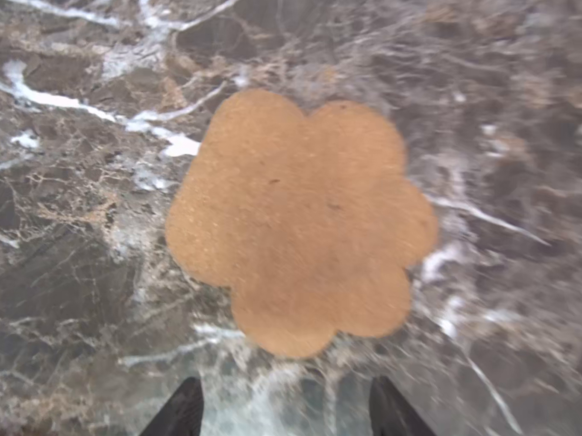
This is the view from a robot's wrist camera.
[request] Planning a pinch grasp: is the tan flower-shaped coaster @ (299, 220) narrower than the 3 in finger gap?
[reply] no
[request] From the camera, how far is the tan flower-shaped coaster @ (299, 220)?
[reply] 13.6 cm
